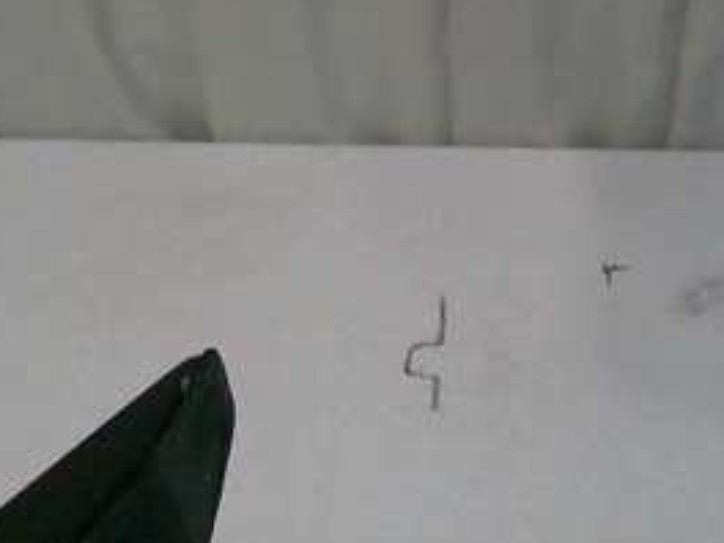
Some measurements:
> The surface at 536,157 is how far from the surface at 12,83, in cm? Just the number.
28.6
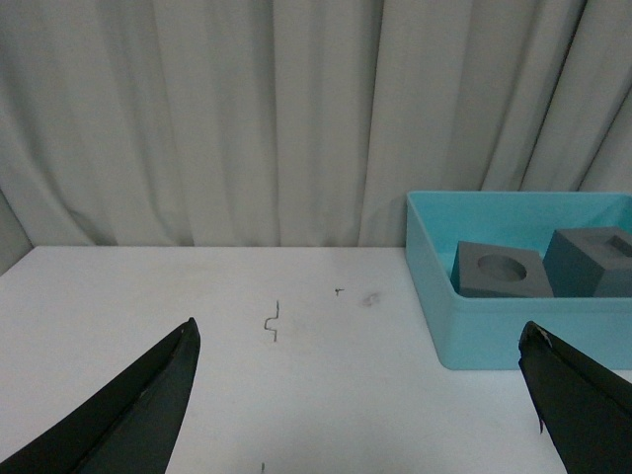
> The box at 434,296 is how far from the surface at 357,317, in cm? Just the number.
10.1
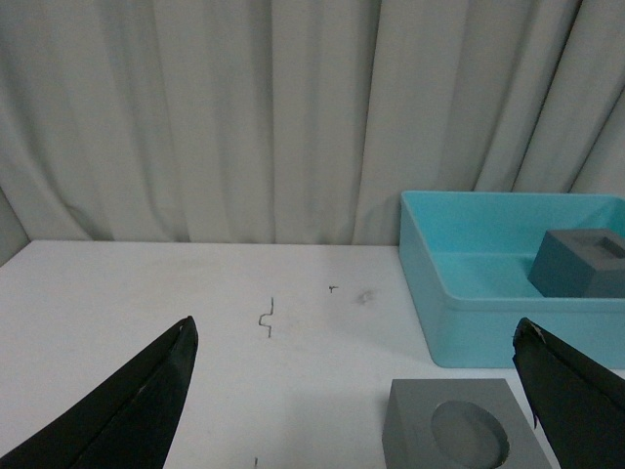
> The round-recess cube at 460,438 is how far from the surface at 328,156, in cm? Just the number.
36.2
